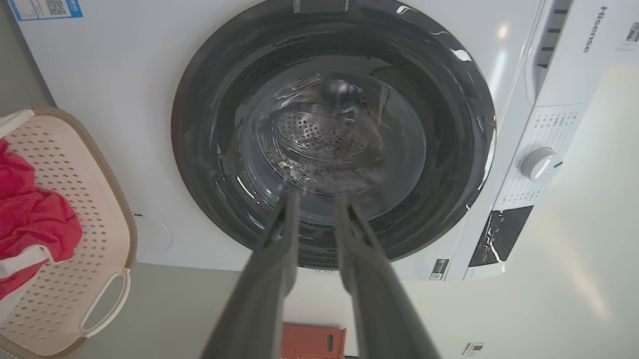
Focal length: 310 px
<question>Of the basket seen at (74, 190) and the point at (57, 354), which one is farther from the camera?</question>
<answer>basket seen at (74, 190)</answer>
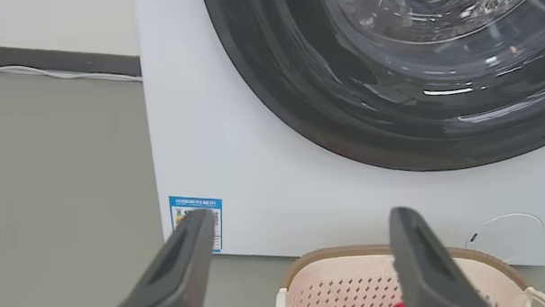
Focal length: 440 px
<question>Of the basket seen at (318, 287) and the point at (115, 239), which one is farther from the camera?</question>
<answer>point at (115, 239)</answer>
